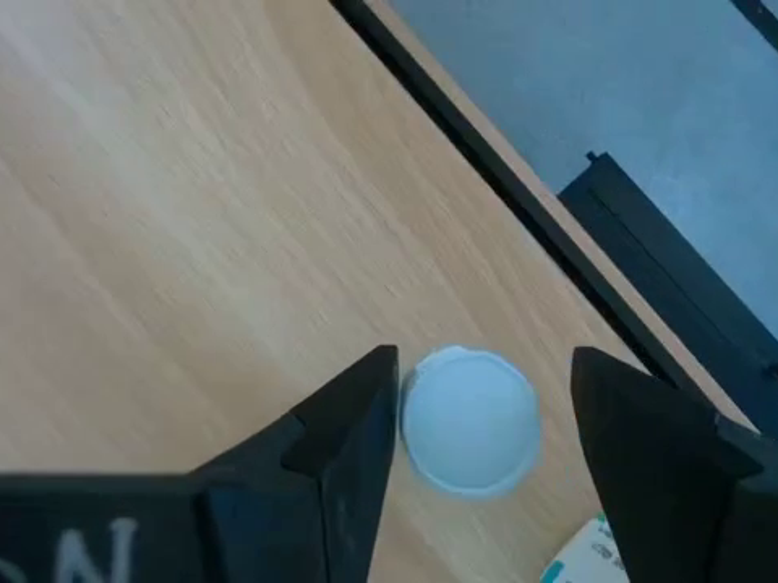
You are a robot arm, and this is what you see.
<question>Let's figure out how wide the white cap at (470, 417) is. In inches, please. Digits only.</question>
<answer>1.0</answer>
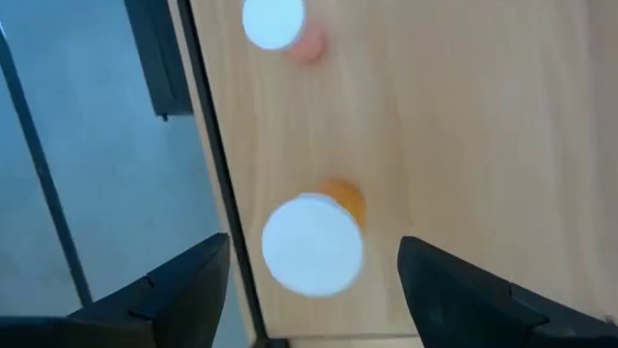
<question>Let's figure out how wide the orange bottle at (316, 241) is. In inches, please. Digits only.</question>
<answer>1.7</answer>
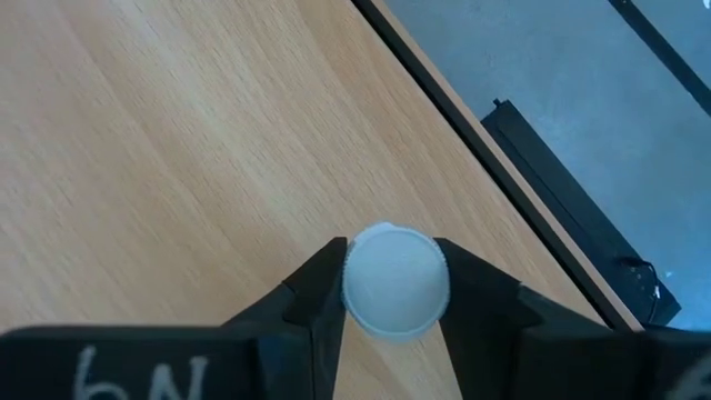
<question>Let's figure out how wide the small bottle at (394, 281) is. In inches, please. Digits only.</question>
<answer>1.1</answer>
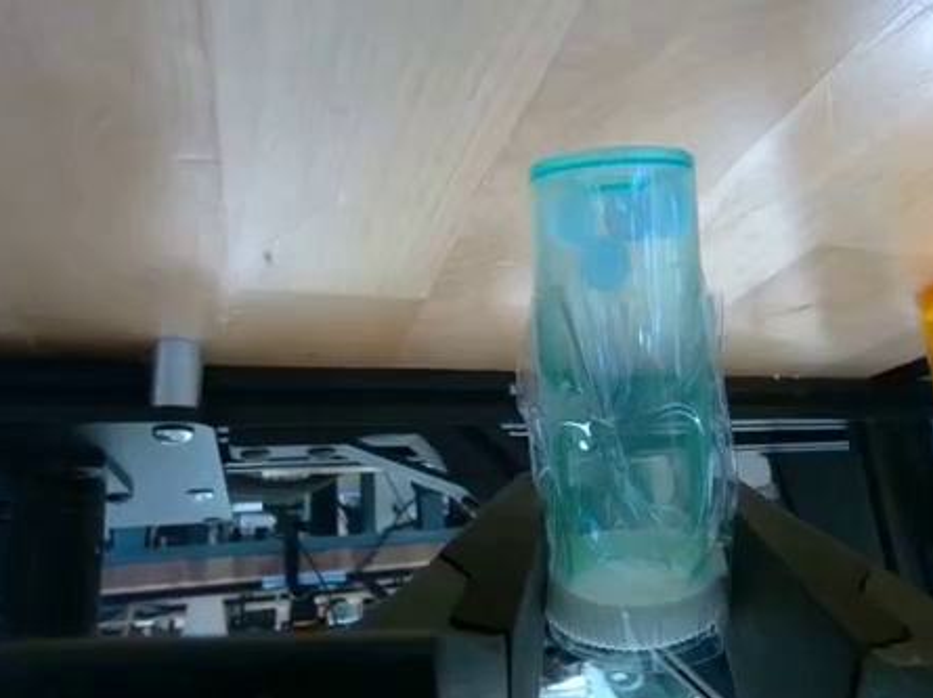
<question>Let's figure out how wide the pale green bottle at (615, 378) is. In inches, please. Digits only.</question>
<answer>1.0</answer>
